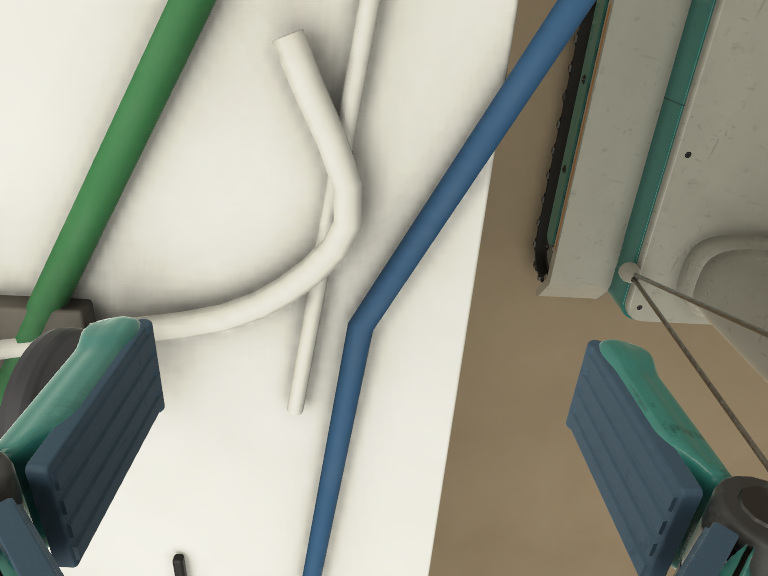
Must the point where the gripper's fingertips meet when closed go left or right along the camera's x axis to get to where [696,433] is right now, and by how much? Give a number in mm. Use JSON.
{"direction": "right", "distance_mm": 60}

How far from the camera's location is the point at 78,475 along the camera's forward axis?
0.319ft

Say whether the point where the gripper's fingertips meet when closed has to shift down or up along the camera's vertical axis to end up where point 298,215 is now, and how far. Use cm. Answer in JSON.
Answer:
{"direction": "up", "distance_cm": 5.0}

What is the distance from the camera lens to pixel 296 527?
1.094ft

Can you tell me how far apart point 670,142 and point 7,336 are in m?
0.779

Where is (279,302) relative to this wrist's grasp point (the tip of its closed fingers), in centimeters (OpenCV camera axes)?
(-4.1, -1.3, 10.9)

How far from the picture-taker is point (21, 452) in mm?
92

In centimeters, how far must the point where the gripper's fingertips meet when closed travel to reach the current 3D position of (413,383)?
15.3

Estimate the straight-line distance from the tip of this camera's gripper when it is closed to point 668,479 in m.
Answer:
0.065

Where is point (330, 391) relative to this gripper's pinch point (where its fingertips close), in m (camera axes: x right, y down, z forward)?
(-0.023, 0.032, 0.151)

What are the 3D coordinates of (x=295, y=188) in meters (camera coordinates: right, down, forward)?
(-0.036, -0.041, 0.236)

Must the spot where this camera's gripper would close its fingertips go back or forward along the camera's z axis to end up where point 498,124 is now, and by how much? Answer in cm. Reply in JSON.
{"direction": "forward", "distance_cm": 7.8}

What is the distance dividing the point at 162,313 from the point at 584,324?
1.016 meters

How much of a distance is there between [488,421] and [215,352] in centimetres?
107.0

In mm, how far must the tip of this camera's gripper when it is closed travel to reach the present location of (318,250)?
108

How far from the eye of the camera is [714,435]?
4.241 ft

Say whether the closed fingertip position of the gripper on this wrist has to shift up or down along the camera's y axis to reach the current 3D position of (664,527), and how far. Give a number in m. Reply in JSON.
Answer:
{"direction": "down", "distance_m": 0.021}

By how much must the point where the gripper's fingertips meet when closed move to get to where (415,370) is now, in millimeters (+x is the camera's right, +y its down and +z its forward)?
(18, 21, 146)

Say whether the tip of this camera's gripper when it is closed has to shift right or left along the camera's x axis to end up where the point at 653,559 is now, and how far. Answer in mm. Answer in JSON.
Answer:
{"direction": "right", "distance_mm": 50}

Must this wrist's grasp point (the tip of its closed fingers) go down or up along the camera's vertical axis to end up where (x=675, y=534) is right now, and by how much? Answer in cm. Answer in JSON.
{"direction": "down", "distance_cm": 2.2}
